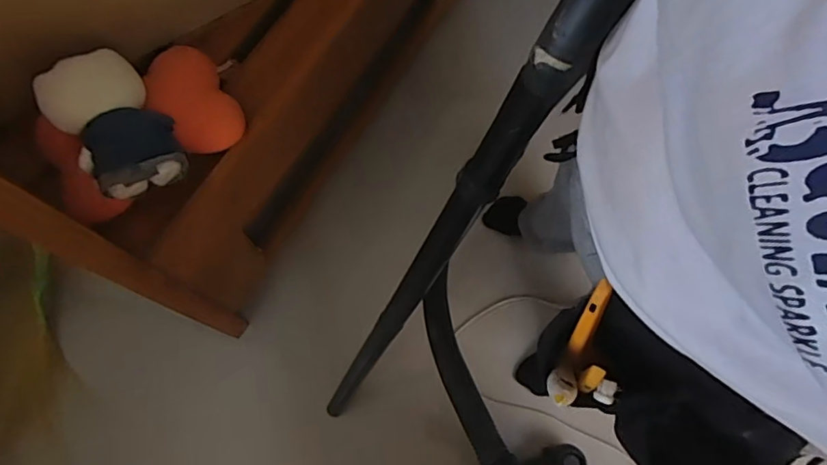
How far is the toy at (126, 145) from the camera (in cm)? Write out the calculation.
Endpoints: (48, 161), (215, 64)
Actual span ≈ 26.6 cm
Span in the image = √((215 - 48)² + (161 - 64)²) = 193 px
Focal length ≈ 540 px
Depth = focal length × actual span / span in the image = 540 × 26.6 / 193 = 74.4 cm
